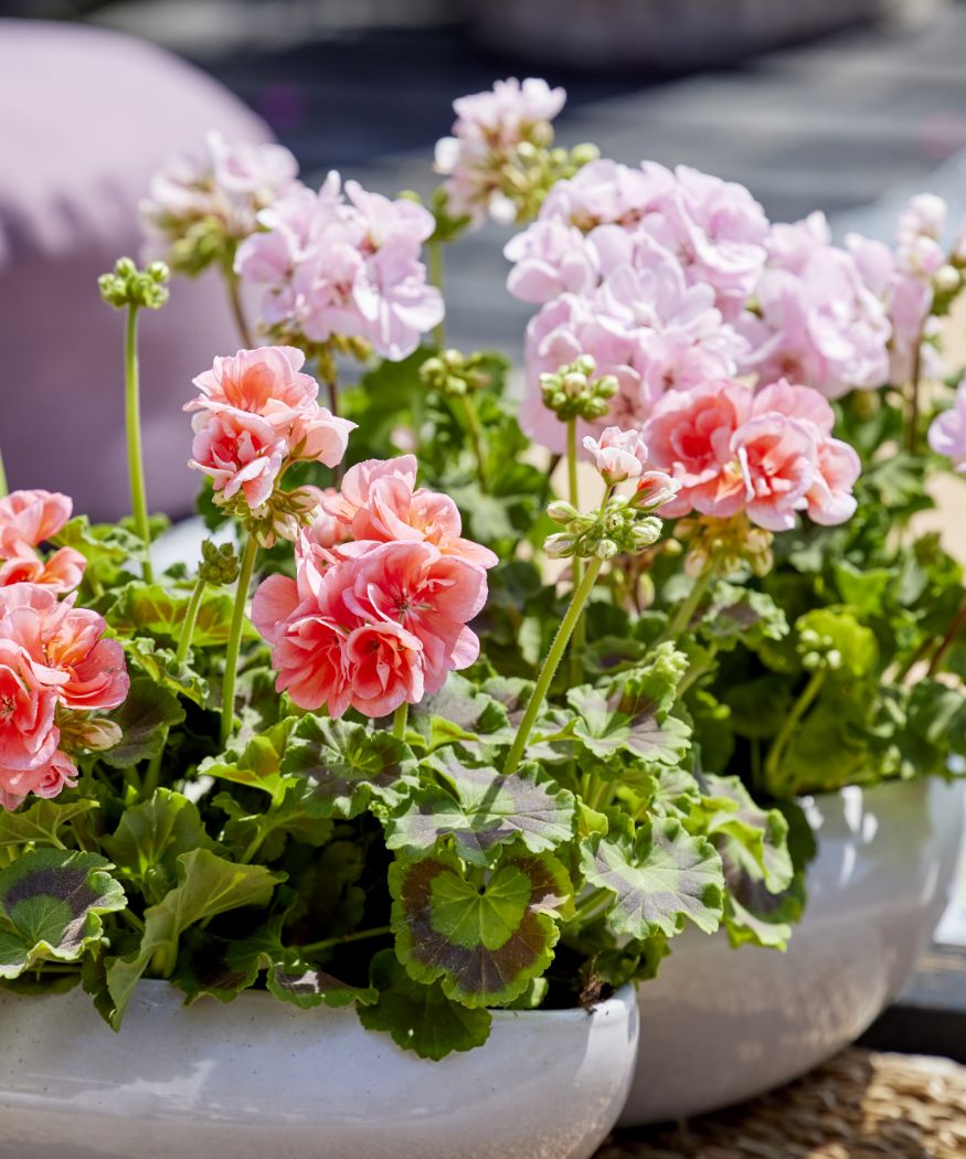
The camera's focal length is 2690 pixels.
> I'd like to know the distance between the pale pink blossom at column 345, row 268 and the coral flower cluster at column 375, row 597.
0.28 m
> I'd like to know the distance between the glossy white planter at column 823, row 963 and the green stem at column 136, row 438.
0.45 m
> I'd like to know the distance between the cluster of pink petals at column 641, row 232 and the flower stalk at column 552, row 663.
0.28 m
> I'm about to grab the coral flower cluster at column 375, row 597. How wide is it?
0.10 m
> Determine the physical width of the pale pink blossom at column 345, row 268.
0.10 m
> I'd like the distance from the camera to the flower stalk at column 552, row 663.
1.18 m
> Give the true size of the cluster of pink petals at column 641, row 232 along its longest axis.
0.13 m
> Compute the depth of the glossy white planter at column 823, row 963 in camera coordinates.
1.41 m
